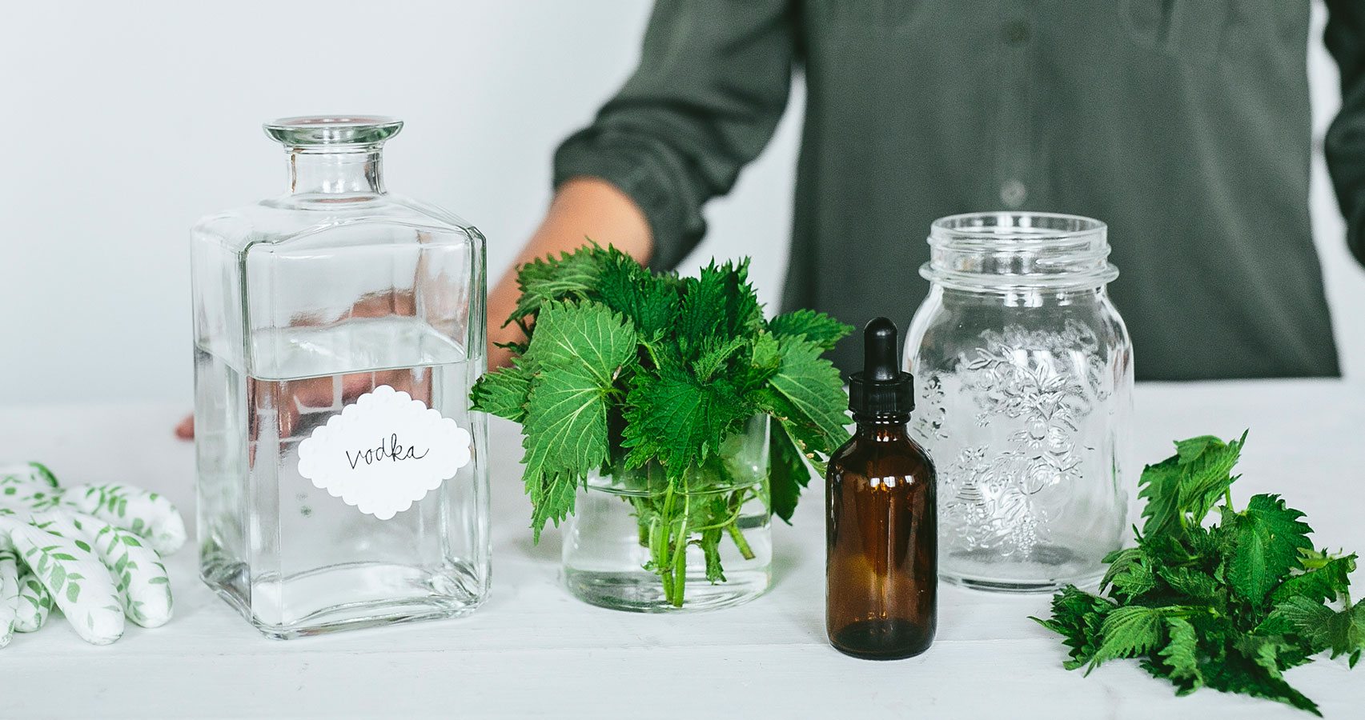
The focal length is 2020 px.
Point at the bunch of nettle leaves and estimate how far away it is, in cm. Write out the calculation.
Pixel: (662, 397)
Opposite edges: (512, 346), (834, 449)
Apparent size = sqrt((834 - 512)**2 + (449 - 346)**2) = 338 px
Real size ~ 11.9 cm
Depth = focal length * real size / apparent size = 2020 * 11.9 / 338 = 71.1 cm
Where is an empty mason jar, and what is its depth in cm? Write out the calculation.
Pixel: (1022, 398)
Opposite edges: (1012, 213), (1033, 590)
Apparent size = sqrt((1033 - 1012)**2 + (590 - 213)**2) = 378 px
Real size ~ 14.0 cm
Depth = focal length * real size / apparent size = 2020 * 14.0 / 378 = 74.8 cm
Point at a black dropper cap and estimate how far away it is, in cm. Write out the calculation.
Pixel: (881, 375)
Opposite edges: (878, 318), (882, 414)
Apparent size = sqrt((882 - 878)**2 + (414 - 318)**2) = 96 px
Real size ~ 3.2 cm
Depth = focal length * real size / apparent size = 2020 * 3.2 / 96 = 67.3 cm
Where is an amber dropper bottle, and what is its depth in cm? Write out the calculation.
Pixel: (882, 517)
Opposite edges: (879, 318), (882, 659)
Apparent size = sqrt((882 - 879)**2 + (659 - 318)**2) = 341 px
Real size ~ 11.5 cm
Depth = focal length * real size / apparent size = 2020 * 11.5 / 341 = 68.1 cm
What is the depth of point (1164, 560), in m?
0.704
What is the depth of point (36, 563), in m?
0.703
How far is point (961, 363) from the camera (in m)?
0.749
